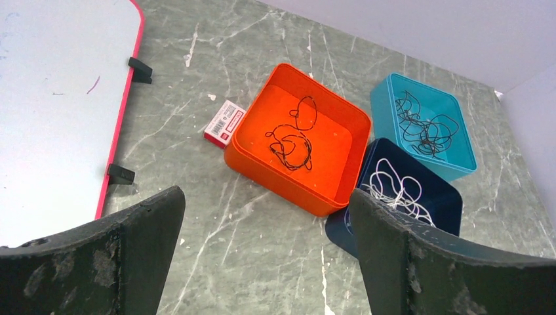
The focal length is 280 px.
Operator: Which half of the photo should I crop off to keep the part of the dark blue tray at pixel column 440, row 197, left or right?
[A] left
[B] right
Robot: A
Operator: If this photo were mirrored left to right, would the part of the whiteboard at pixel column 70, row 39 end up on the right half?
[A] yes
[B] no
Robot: A
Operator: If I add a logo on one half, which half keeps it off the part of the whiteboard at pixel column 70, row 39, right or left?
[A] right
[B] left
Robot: A
